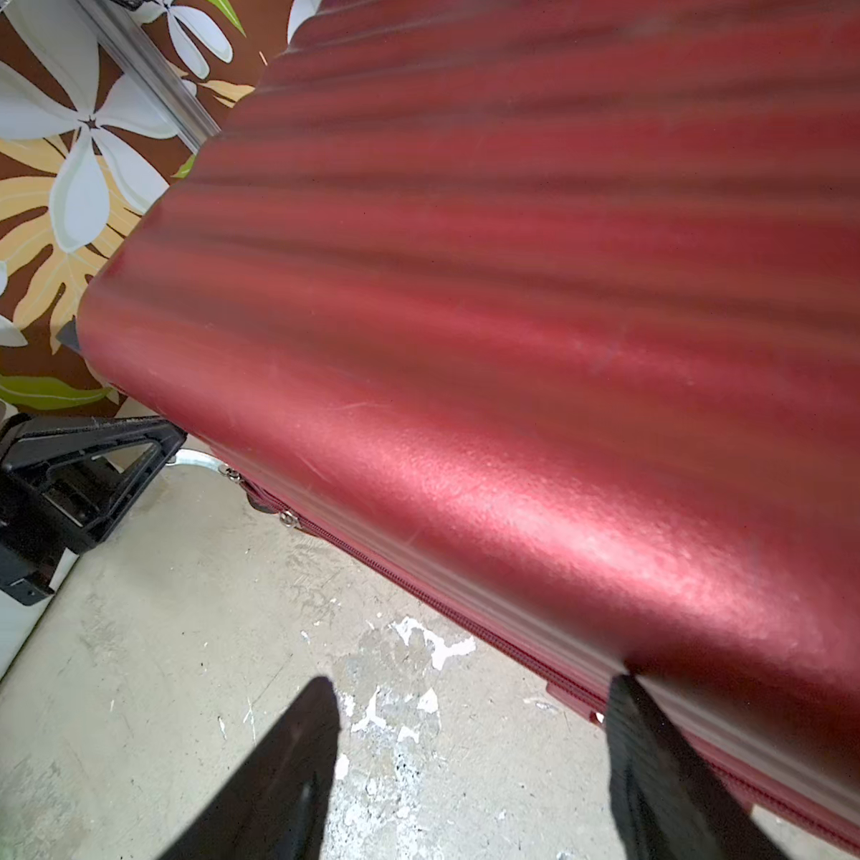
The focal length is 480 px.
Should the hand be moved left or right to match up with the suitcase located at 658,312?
For alignment with the suitcase located at 658,312, the direction of travel is right.
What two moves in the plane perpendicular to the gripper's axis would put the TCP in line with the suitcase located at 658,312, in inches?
To center the suitcase located at 658,312 on the tool axis, the gripper moves 1.4 inches to the right and 2.5 inches up.
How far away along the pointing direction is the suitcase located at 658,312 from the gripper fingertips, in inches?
Depth-wise, along the approach, the suitcase located at 658,312 lies in front of the fingers by 1.2 inches.
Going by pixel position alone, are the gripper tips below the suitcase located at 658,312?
Yes.
